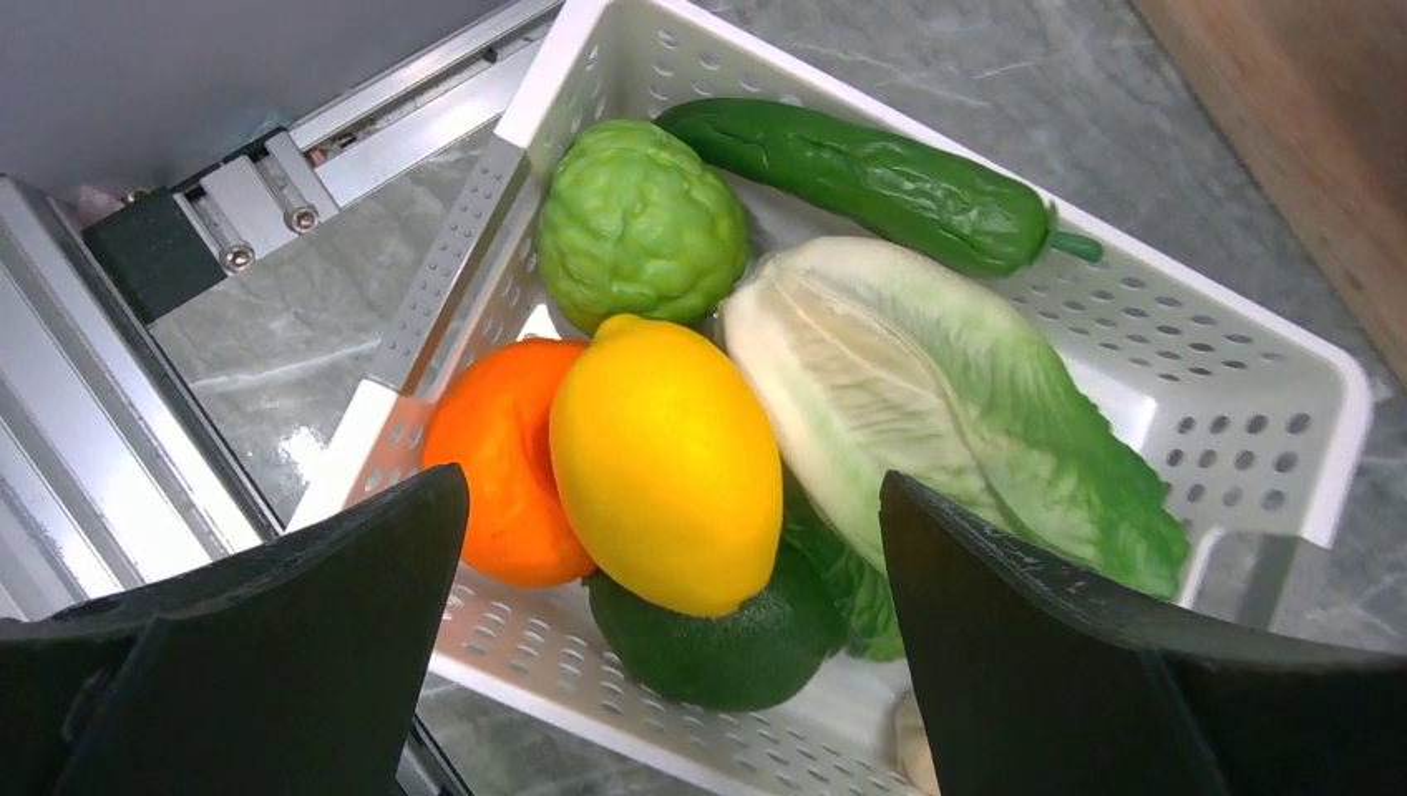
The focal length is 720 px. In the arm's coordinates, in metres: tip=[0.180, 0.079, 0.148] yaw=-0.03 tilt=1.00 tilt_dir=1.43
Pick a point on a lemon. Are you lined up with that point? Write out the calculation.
Lemon: pixel (664, 456)
Spot straight below the gripper: (655, 483)
Gap right in the picture ≈ 0.002 m
Gap up in the picture ≈ 0.007 m
Picture right, in the arm's axes = (cos(yaw), sin(yaw)) = (cos(-0.03), sin(-0.03)) = (1.000, -0.030)
Picture up, in the arm's axes = (-sin(yaw), cos(yaw)) = (0.030, 1.000)
Move = gap right · picture right + gap up · picture up = 0.002 · (1.000, -0.030) + 0.007 · (0.030, 1.000) = (0.002, 0.007) m
New position = tip + move = (0.180, 0.079) + (0.002, 0.007) = (0.182, 0.086) m
Length of the move = √(0.002² + 0.007²) = 0.007 m
Lined up (within 0.02 m)? 0.007 < 0.02, so yes
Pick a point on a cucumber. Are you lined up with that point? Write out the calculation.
Cucumber: pixel (863, 174)
Spot straight below the gripper: (655, 483)
Gap right in the picture ≈ 0.062 m
Gap up in the picture ≈ 0.093 m
Picture right, in the arm's axes = (cos(yaw), sin(yaw)) = (cos(-0.03), sin(-0.03)) = (1.000, -0.030)
Picture up, in the arm's axes = (-sin(yaw), cos(yaw)) = (0.030, 1.000)
Move = gap right · picture right + gap up · picture up = 0.062 · (1.000, -0.030) + 0.093 · (0.030, 1.000) = (0.065, 0.091) m
New position = tip + move = (0.180, 0.079) + (0.065, 0.091) = (0.245, 0.170) m
Length of the move = √(0.065² + 0.091²) = 0.112 m
Lined up (within 0.02 m)? 0.112 ≥ 0.02, so no
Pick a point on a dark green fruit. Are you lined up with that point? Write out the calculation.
Dark green fruit: pixel (714, 639)
Spot straight below the gripper: (655, 483)
Gap right in the picture ≈ 0.023 m
Gap up in the picture ≈ -0.048 m
Picture right, in the arm's axes = (cos(yaw), sin(yaw)) = (cos(-0.03), sin(-0.03)) = (1.000, -0.030)
Picture up, in the arm's axes = (-sin(yaw), cos(yaw)) = (0.030, 1.000)
Move = gap right · picture right + gap up · picture up = 0.023 · (1.000, -0.030) + (-0.048) · (0.030, 1.000) = (0.022, -0.049) m
New position = tip + move = (0.180, 0.079) + (0.022, -0.049) = (0.202, 0.030) m
Length of the move = √(0.022² + (-0.049)²) = 0.054 m
Lined up (within 0.02 m)? 0.054 ≥ 0.02, so no
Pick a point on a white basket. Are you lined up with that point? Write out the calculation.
White basket: pixel (1261, 324)
Spot straight below the gripper: (655, 483)
Gap right in the picture ≈ 0.203 m
Gap up in the picture ≈ 0.055 m
Picture right, in the arm's axes = (cos(yaw), sin(yaw)) = (cos(-0.03), sin(-0.03)) = (1.000, -0.030)
Picture up, in the arm's axes = (-sin(yaw), cos(yaw)) = (0.030, 1.000)
Move = gap right · picture right + gap up · picture up = 0.203 · (1.000, -0.030) + 0.055 · (0.030, 1.000) = (0.205, 0.049) m
New position = tip + move = (0.180, 0.079) + (0.205, 0.049) = (0.385, 0.128) m
Length of the move = √(0.205² + 0.049²) = 0.211 m
Lined up (within 0.02 m)? 0.211 ≥ 0.02, so no
